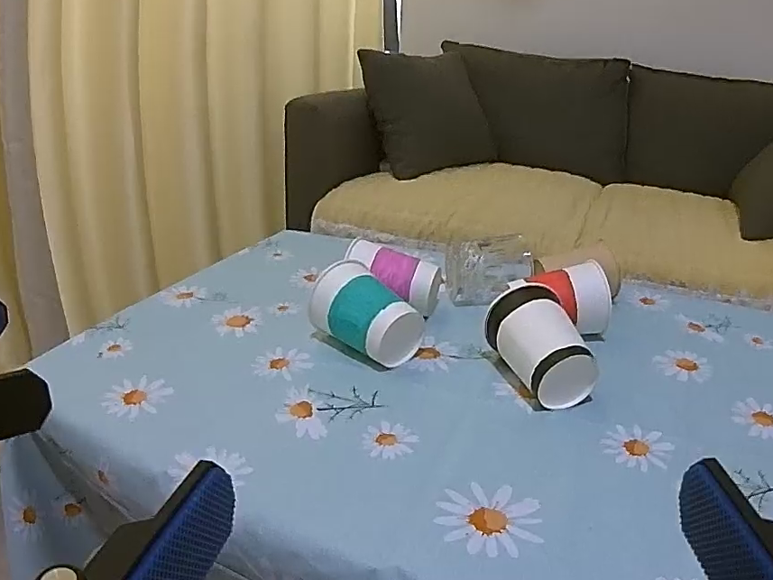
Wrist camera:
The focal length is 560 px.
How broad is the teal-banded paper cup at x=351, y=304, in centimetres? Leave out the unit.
6.1
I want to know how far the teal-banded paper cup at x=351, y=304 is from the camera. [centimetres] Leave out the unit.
46.8
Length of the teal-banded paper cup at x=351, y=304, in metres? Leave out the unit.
0.108
